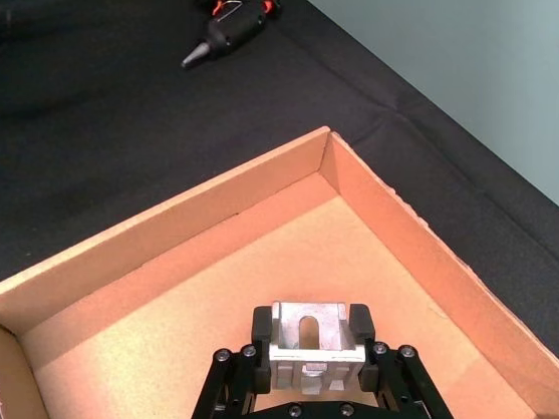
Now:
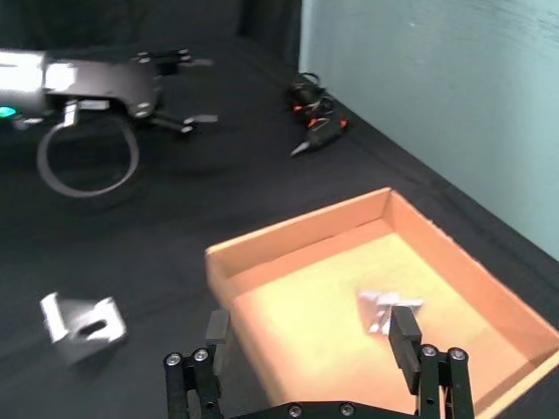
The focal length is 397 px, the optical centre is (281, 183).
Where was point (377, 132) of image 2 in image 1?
[322, 18]
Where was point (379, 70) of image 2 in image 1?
out of view
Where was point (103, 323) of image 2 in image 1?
out of view
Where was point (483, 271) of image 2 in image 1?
[477, 278]
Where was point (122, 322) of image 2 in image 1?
out of view
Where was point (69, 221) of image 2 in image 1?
out of view
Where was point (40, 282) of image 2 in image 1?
out of view
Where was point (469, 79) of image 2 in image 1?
out of view
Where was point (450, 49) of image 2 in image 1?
out of view
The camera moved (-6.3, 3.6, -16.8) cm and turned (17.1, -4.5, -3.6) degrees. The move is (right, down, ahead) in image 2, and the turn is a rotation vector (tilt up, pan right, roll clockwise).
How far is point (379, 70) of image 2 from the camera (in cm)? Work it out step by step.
Same point in image 1: out of view, so can't triangulate
Depth ≈ 91.4 cm
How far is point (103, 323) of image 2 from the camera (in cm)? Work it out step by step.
Same point in image 1: out of view, so can't triangulate
Depth ≈ 29.6 cm
